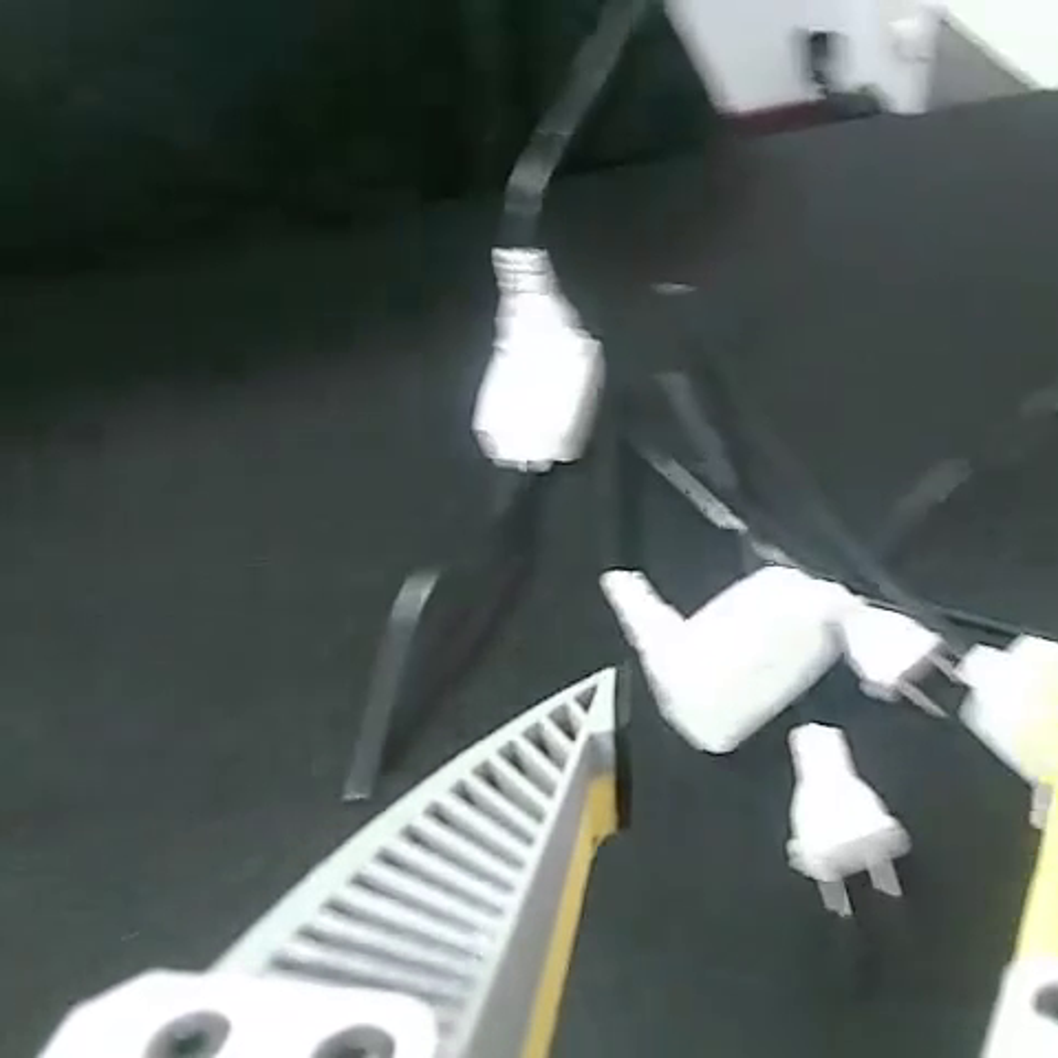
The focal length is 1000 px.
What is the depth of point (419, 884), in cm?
8.9
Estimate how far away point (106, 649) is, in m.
0.299
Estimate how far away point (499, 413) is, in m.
0.333
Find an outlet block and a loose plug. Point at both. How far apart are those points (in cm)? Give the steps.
Outlet block: pixel (737, 657), depth: about 25.6 cm
Loose plug: pixel (836, 814), depth: about 23.8 cm
Difference across the image: about 4.1 cm
Depth difference = 25.6 - 23.8 = 1.8 cm
Distance = sqrt(difference across the image^2 + depth difference^2) = sqrt(4.1^2 + 1.8^2) = 4.5 cm
